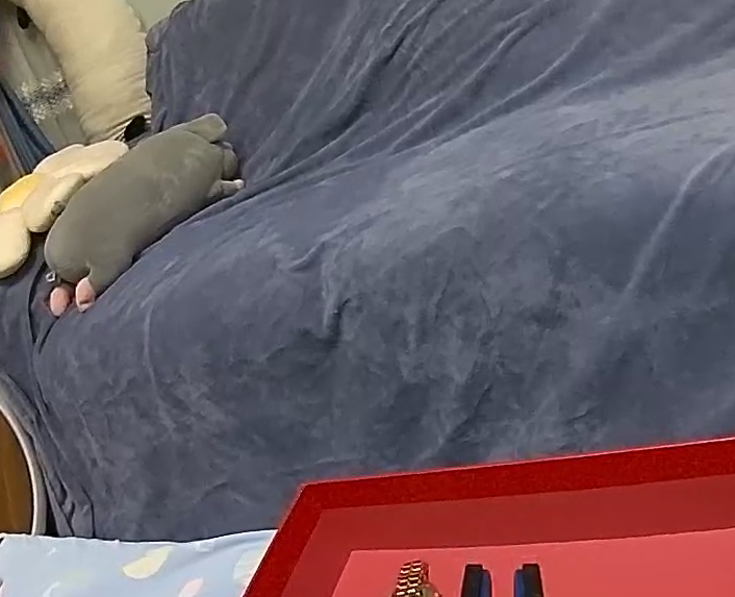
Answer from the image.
When point (x=617, y=84) and point (x=698, y=398) are compared by distance to the camera, the closer is point (x=698, y=398).
The z-distance from the camera to point (x=663, y=564) is 8.4 inches.
Seen from the camera, point (x=485, y=454) lies at a depth of 28.9 inches.
Comparing point (x=709, y=17) with point (x=703, y=99), the object at greater depth is point (x=709, y=17).
The vector from point (x=485, y=454) to point (x=703, y=99) has a length of 20.0 inches.
